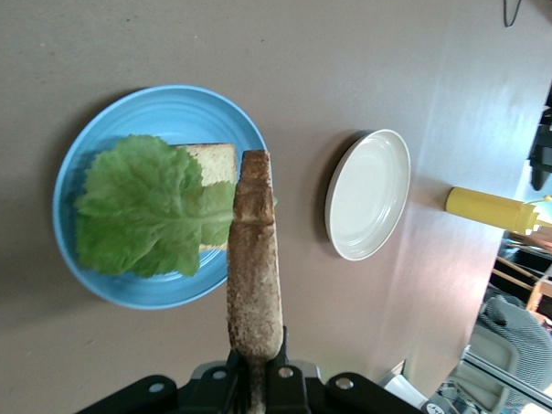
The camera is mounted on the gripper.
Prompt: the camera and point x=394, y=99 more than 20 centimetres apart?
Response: Yes

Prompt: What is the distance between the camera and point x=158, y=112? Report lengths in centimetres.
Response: From the viewpoint of this photo, point x=158, y=112 is 29 centimetres away.

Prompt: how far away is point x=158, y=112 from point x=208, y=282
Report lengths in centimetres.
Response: Point x=158, y=112 lies at a distance from point x=208, y=282 of about 17 centimetres.

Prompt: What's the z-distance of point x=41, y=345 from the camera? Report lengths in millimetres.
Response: Seen from the camera, point x=41, y=345 lies at a depth of 289 millimetres.

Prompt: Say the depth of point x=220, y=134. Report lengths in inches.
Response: The distance from the camera to point x=220, y=134 is 13 inches.

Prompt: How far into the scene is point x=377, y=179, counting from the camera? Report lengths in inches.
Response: From where the picture was taken, point x=377, y=179 is about 22 inches away.

